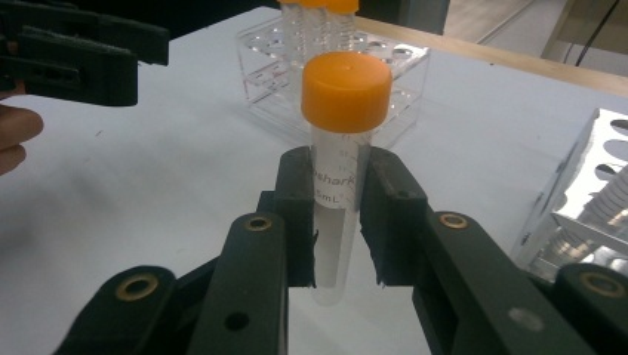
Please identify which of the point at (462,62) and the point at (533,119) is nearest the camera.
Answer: The point at (533,119)
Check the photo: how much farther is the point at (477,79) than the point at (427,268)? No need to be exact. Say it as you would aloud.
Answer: Eleven inches
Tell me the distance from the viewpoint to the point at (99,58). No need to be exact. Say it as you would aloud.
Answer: Five inches
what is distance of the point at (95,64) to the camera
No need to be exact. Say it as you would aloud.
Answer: Five inches
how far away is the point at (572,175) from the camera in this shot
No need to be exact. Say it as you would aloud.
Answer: Six inches
